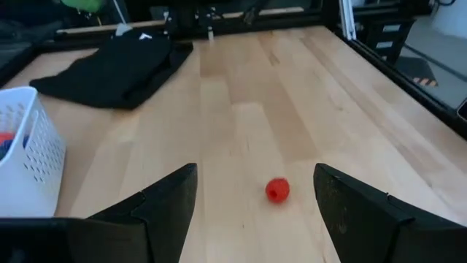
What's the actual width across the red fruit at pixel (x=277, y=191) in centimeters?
About 2.4 centimeters
